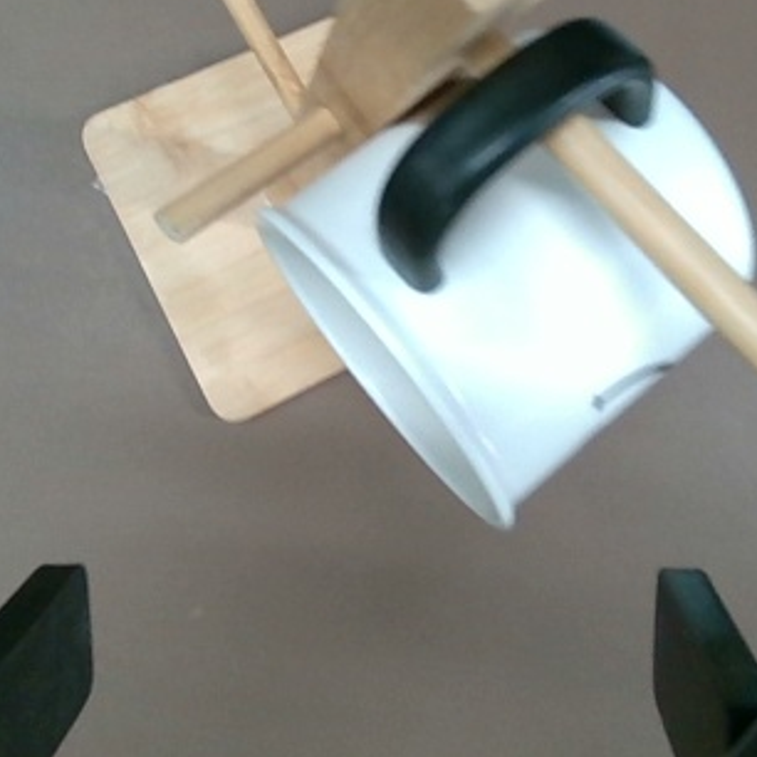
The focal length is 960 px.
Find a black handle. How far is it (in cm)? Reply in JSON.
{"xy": [582, 63], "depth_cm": 17.1}
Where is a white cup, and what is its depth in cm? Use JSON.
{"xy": [500, 369], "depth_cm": 19.5}
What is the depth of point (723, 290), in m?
0.163
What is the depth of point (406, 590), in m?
0.475
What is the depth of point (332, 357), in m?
0.468
